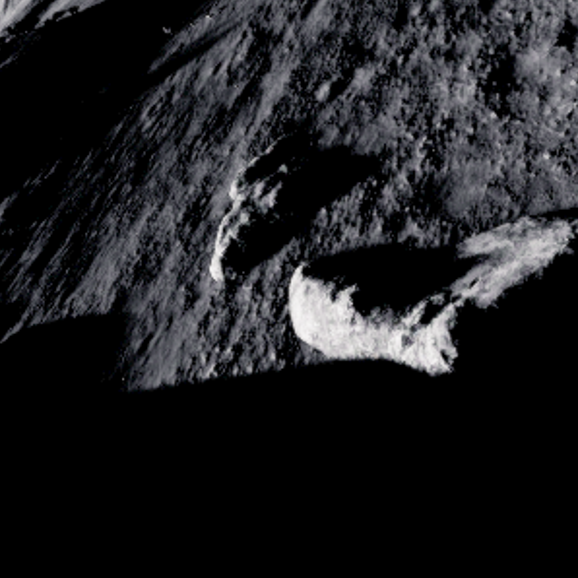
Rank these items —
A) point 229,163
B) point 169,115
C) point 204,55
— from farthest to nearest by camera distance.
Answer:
point 204,55, point 169,115, point 229,163

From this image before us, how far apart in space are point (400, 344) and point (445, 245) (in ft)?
5.12

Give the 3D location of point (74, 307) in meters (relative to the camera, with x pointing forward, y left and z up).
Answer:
(12.20, 3.75, -0.27)

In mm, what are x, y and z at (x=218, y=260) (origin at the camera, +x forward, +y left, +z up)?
(9464, 980, 447)

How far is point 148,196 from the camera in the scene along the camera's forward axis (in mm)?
13462

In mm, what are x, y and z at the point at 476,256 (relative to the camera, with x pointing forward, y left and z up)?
(6100, -1912, 334)

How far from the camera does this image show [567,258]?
4950mm

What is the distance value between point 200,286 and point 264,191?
5.67ft

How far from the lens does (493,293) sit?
17.1 ft

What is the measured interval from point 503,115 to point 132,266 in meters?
7.08

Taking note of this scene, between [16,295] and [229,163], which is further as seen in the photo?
[16,295]

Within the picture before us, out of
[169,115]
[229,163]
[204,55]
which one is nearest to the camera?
[229,163]

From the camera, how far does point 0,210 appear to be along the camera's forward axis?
1886cm

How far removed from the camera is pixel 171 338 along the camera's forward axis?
9.38 metres

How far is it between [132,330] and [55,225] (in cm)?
653

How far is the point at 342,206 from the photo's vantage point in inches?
337

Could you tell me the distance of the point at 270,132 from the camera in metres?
11.5

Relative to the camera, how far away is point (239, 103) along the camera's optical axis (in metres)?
13.5

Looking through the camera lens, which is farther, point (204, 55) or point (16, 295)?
point (204, 55)

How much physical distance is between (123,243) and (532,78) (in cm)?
832

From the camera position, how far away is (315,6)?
14.2 metres

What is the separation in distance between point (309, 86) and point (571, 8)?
521 centimetres
